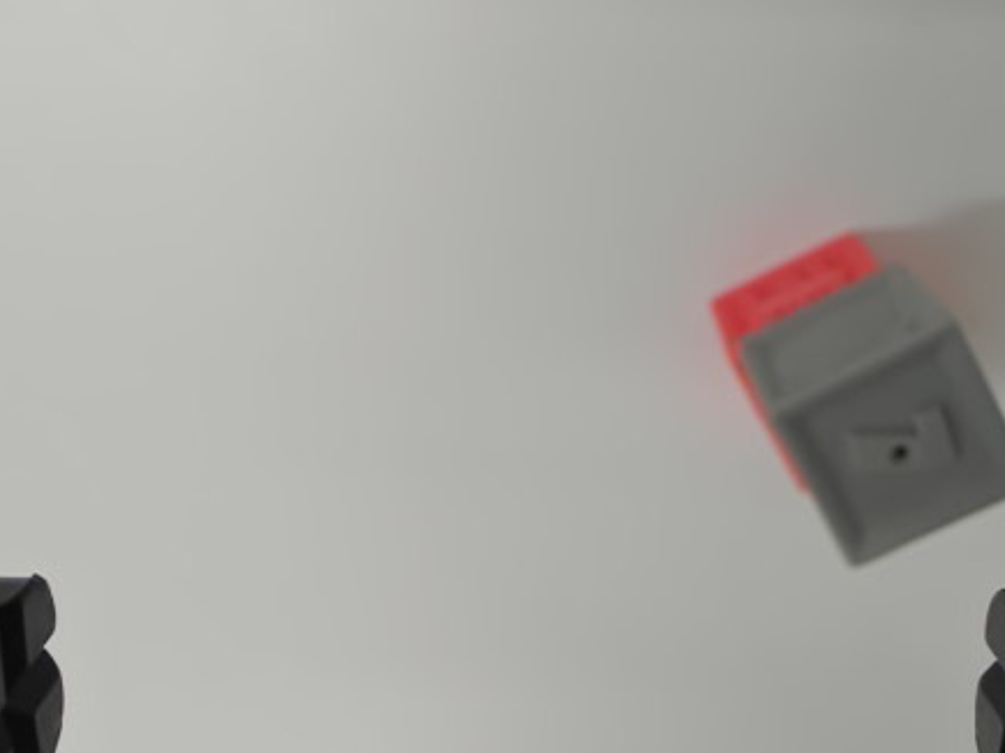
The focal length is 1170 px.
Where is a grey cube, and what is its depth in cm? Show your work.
Position in the image: (881, 407)
Endpoints: (827, 299), (940, 524)
Apparent size = √((940 − 827)² + (524 − 299)²) = 252 px
Actual size ≈ 7.3 cm
Distance from the camera = focal length × actual size / apparent size = 1170 × 7.3 / 252 = 33.9 cm
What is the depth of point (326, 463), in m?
0.437
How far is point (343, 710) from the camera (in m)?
0.474
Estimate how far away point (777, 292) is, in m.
0.389
